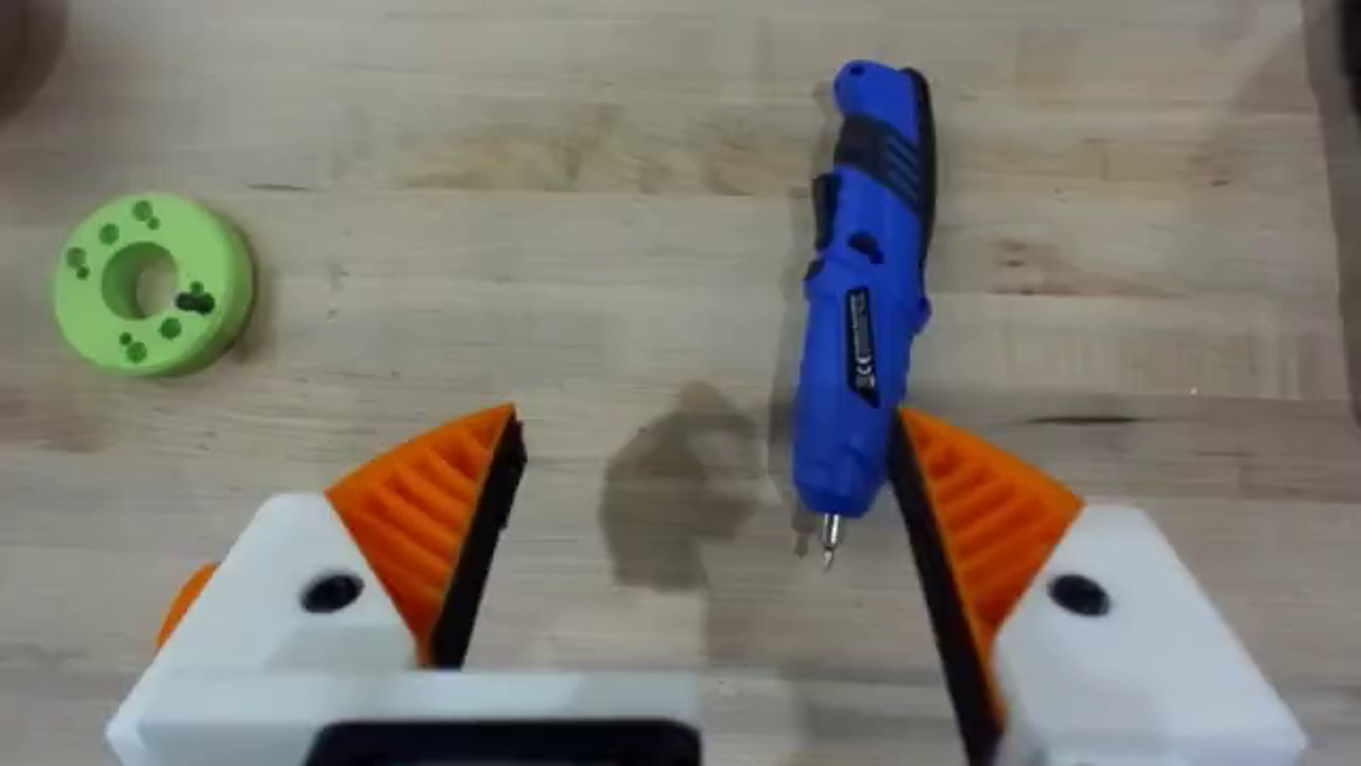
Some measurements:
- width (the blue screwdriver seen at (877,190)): 0.051 m
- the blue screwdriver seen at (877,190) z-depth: 0.341 m
